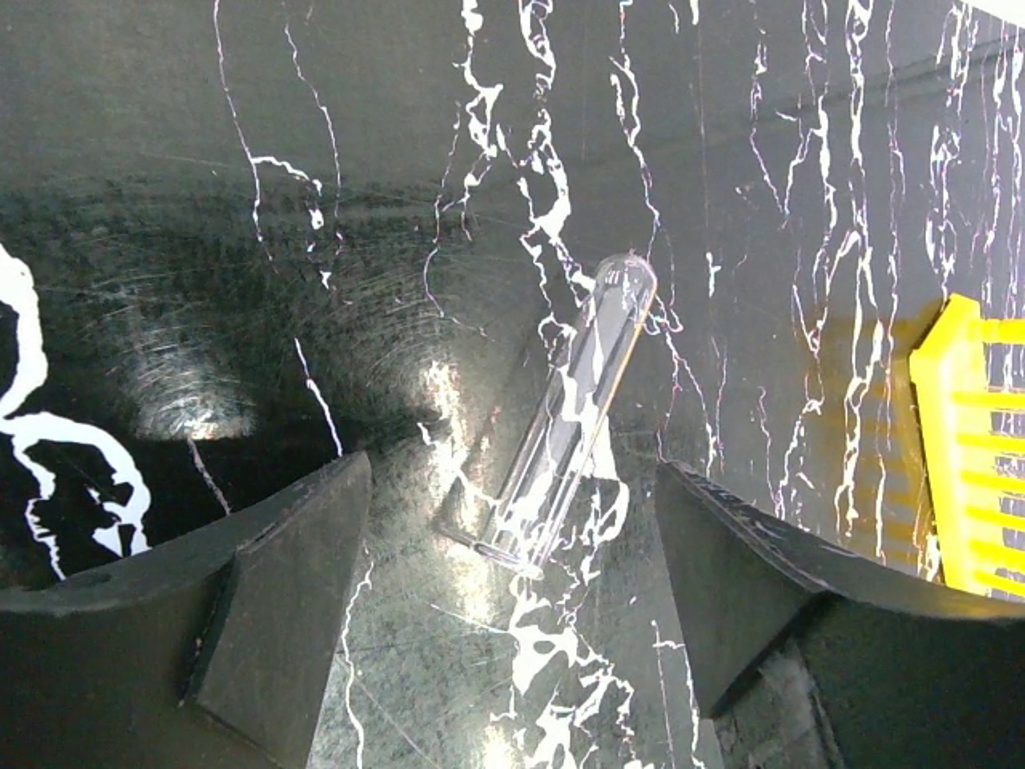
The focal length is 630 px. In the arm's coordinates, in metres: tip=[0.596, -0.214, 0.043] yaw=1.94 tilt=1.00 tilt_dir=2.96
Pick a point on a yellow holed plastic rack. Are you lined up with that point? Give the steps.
Yellow holed plastic rack: at (958, 404)
Going straight down, the gripper lands at: (445, 455)
Error right in the image ~ 0.356 m
Error up in the image ~ 0.000 m
Image right, in the arm's axes = (cos(yaw), sin(yaw)) = (cos(1.94), sin(1.94)) = (-0.361, 0.933)
Image up, in the arm's axes = (-sin(yaw), cos(yaw)) = (-0.933, -0.361)
Move = error right * image right + error up * image up = 0.356 * (-0.361, 0.933) + 0.000 * (-0.933, -0.361) = (-0.129, 0.332) m
Goal = tip + move = (0.596, -0.214) + (-0.129, 0.332) = (0.467, 0.118) m
Distance to move = sqrt((-0.129)**2 + 0.332**2) = 0.356 m
Lined up (within 0.02 m)? 0.356 >= 0.02, so no
